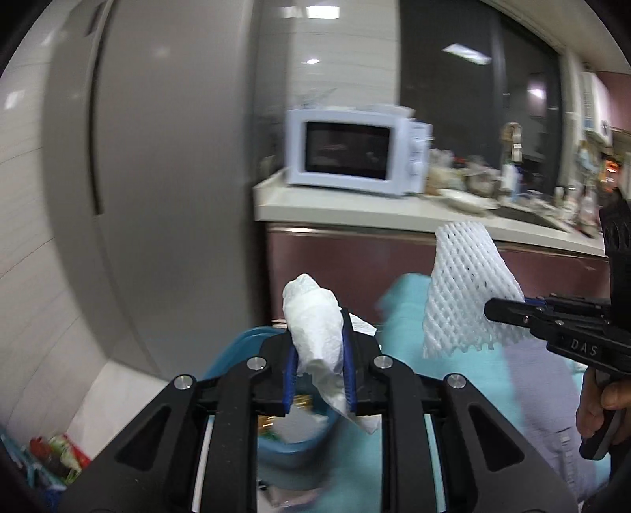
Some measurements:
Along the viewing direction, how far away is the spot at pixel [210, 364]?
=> about 74.4 centimetres
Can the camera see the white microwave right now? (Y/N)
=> Y
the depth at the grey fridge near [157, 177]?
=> about 46.2 centimetres
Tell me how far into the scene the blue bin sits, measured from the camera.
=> about 20.8 centimetres
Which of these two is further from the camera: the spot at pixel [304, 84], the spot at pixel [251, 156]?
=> the spot at pixel [304, 84]
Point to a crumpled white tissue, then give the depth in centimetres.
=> [315, 327], 10.1 centimetres
